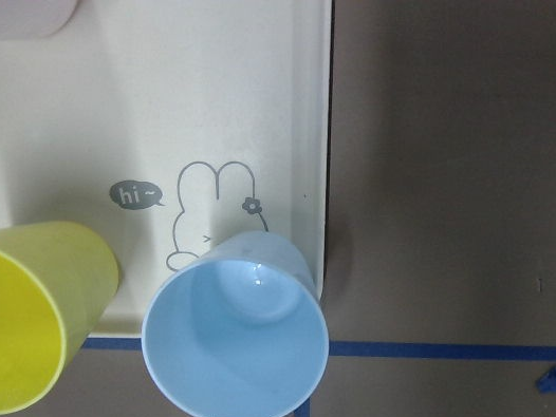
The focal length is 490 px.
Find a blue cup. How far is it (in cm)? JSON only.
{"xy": [236, 337], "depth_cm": 26.2}
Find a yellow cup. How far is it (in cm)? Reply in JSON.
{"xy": [37, 316], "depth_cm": 25.4}
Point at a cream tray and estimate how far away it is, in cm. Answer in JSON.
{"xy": [255, 106], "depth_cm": 25.3}
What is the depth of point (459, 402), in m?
0.309
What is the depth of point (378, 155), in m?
0.263
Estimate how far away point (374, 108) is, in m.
0.256
